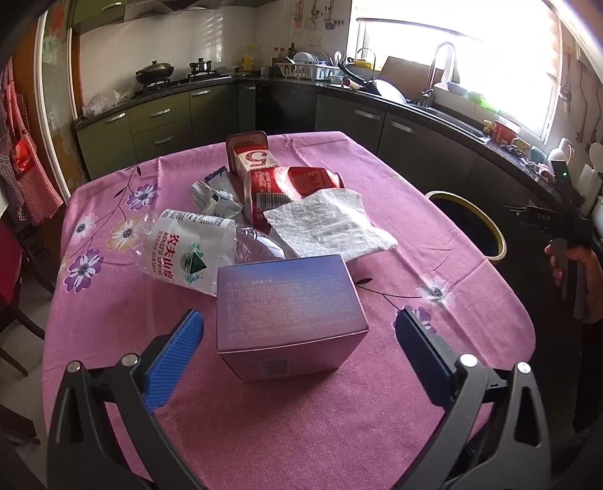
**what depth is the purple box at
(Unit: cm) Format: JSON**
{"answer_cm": 12}

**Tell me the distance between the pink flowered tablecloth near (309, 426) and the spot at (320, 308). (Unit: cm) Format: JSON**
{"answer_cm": 10}

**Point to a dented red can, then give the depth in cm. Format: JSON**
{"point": [290, 186], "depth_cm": 25}

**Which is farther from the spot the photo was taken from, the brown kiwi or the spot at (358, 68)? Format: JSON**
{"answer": null}

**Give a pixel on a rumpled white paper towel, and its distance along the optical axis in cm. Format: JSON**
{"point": [328, 224], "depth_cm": 21}

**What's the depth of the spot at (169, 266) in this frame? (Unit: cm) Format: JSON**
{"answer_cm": 17}

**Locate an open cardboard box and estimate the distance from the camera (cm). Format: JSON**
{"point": null, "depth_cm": null}

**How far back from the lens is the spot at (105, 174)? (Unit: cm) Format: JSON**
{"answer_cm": 118}

